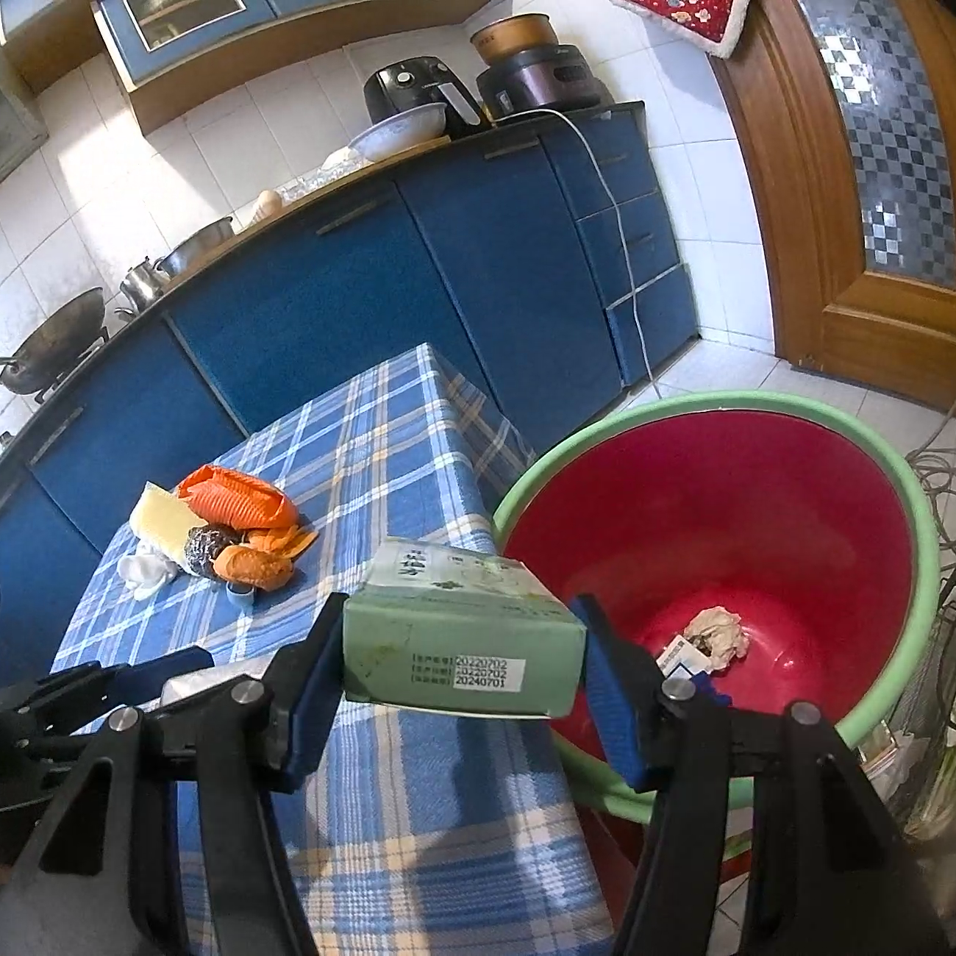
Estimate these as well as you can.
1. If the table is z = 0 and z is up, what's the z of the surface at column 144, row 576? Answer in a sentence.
It's 26mm up.
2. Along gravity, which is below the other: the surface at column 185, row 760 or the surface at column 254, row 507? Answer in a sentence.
The surface at column 254, row 507 is lower.
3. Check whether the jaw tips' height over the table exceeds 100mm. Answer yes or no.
no
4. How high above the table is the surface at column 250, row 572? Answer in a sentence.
Its height is 28mm.
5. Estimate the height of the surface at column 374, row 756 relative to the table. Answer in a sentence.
Its height is 0mm.
